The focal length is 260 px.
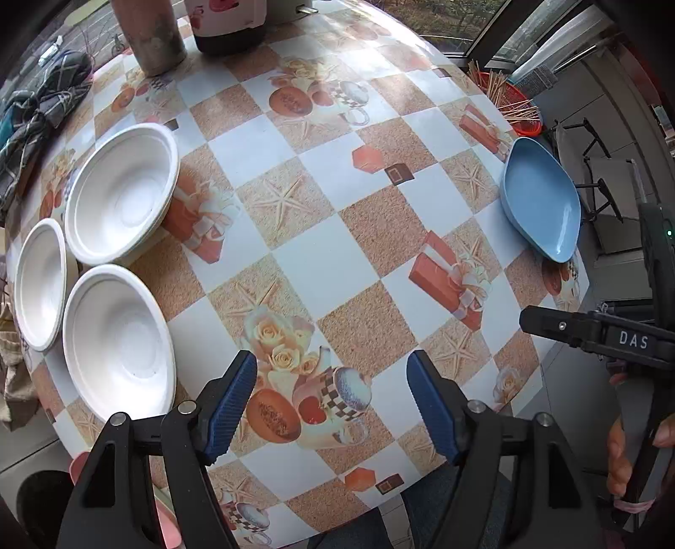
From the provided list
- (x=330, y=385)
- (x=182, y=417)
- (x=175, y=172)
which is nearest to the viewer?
(x=182, y=417)

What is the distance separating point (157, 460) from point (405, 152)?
397mm

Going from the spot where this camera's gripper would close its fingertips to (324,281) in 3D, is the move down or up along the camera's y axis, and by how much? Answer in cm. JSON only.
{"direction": "up", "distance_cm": 4.0}

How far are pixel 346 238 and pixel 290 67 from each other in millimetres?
227

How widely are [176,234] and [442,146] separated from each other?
0.28 m

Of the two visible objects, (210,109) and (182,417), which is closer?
(182,417)

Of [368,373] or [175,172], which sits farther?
[368,373]

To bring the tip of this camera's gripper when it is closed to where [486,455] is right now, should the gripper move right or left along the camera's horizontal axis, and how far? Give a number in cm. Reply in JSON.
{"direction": "right", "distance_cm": 4.3}

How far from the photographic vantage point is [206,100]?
207 millimetres

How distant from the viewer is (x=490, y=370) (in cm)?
22.3

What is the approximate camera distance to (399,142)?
229mm

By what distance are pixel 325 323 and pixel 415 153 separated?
0.19 metres

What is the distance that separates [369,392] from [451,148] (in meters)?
0.26

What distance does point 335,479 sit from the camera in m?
0.19

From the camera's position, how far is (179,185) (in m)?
0.20

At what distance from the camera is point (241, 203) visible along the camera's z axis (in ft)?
0.67

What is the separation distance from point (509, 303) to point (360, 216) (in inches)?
7.19

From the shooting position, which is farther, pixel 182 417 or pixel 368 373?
pixel 368 373

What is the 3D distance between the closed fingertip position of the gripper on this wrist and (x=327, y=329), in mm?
76

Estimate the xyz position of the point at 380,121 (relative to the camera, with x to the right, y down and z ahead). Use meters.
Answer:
(0.050, -0.172, 0.229)

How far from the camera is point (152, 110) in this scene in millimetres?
197

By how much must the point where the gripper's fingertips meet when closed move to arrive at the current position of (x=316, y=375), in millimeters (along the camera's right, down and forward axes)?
(-12, 36, 71)

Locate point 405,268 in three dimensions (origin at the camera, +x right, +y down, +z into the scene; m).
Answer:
(0.063, -0.016, 0.219)

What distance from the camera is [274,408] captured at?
19.5 cm

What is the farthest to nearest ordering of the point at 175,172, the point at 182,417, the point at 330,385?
1. the point at 330,385
2. the point at 175,172
3. the point at 182,417

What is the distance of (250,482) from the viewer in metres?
0.18

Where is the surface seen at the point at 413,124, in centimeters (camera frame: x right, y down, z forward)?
(8.8, -17.6, 23.4)
